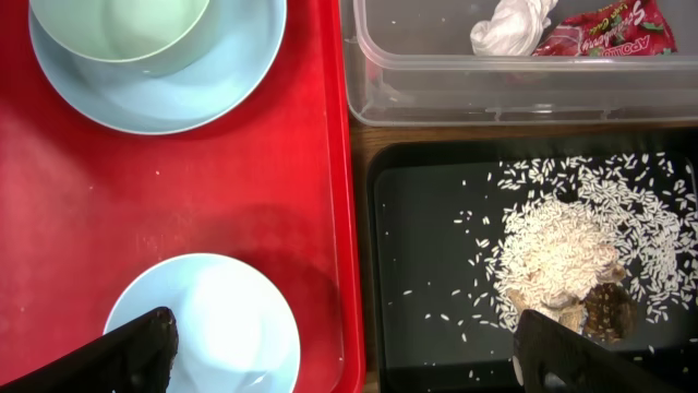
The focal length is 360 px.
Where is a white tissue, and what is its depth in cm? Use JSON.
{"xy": [513, 26], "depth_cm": 24.2}
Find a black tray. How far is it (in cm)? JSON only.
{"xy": [437, 251], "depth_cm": 26.1}
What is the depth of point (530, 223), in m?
0.263
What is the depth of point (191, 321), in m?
0.248
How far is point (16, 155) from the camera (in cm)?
26.3
